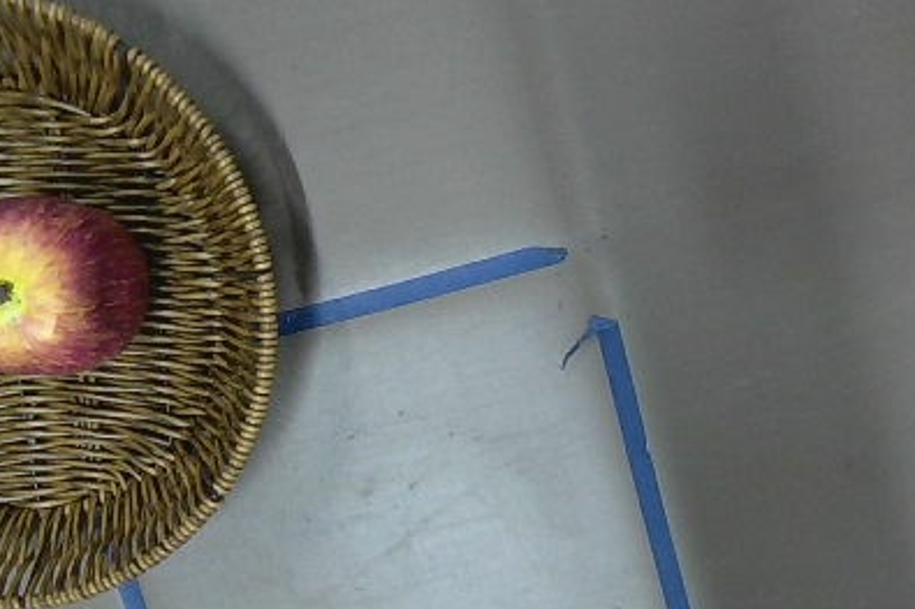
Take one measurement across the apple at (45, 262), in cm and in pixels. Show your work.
Physical size ≈ 6.5 cm
Opposite edges: (45, 197), (45, 373)
Size in the image = 373 − 197 = 176 px
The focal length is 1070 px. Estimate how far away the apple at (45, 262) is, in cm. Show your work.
Distance = focal length × physical size / size in the image = 1070 × 6.5 / 176 = 39.5 cm
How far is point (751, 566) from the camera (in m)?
0.463
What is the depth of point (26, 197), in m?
0.396
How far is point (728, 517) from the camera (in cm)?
46.0
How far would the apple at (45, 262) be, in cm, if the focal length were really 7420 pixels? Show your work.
Distance = focal length × physical size / size in the image = 7420 × 6.5 / 176 = 274.0 cm
